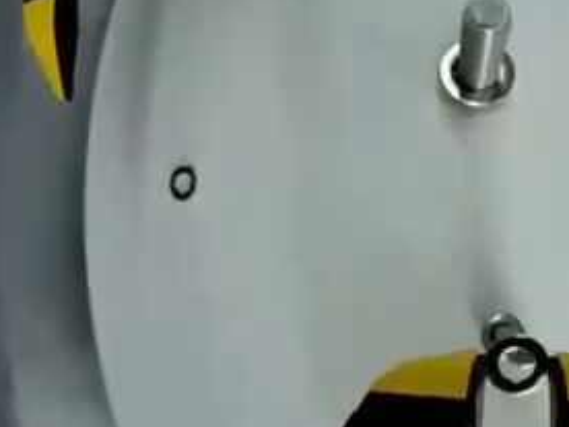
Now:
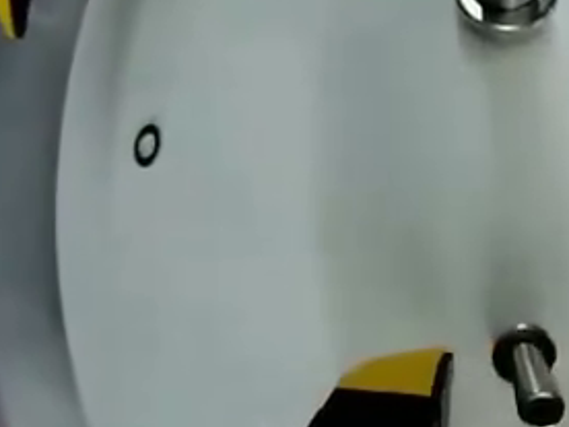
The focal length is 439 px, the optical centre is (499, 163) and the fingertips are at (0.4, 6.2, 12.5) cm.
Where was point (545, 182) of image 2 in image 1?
[508, 219]
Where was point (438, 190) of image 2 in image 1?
[430, 226]
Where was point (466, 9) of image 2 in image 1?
[446, 87]
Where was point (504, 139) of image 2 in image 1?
[476, 186]
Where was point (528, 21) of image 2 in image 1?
[493, 98]
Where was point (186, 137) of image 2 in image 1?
[218, 179]
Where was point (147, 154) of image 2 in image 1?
[184, 190]
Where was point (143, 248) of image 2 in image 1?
[180, 271]
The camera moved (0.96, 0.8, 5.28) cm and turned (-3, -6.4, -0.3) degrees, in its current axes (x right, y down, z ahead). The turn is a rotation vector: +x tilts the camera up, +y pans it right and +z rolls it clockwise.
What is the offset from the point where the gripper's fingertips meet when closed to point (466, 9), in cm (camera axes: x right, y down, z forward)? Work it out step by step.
In image 1: (446, 87)
Lens distortion: too large to triangulate
Depth: about 14.2 cm
Right of the camera: about -1.1 cm
Down from the camera: about -5.2 cm
From the fingertips = (right, down, depth) - fingertips = (-1.1, -5.2, 14.2) - (0.4, 6.2, 12.5) = (-1.5, -11.4, 1.7) cm
Would the fingertips close on that exact spot? no
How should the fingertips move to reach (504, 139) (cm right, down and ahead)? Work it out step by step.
In image 1: (476, 186)
Lens distortion: small
Without the rotation = (476, 186) rotated by (3, 6.4, 0.3) degrees = (525, 163)
Parallax in y = 163 - 139 = 24 px
Pixels from centre = 163 - 163 = 0 px
Depth = (focal length * move down - pixels from centre * move ahead) / parallax = (439 * 0.8 - 0 * 5.28) / 24 = (351.2 - 0) / 24 = 351.2 / 24 = 14.6 cm
Right of the camera = (x - centre x) * depth / focal length = (504 - 499) * 14.6 / 439 = 0.2 cm
Down from the camera = (y - centre y) * depth / focal length = (139 - 163) * 14.6 / 439 = -0.8 cm
From the fingertips = (right, down, depth) - fingertips = (0.2, -0.8, 14.6) - (0.4, 6.2, 12.5) = (-0.2, -7.0, 2.1) cm
Would the fingertips close on that exact spot? no
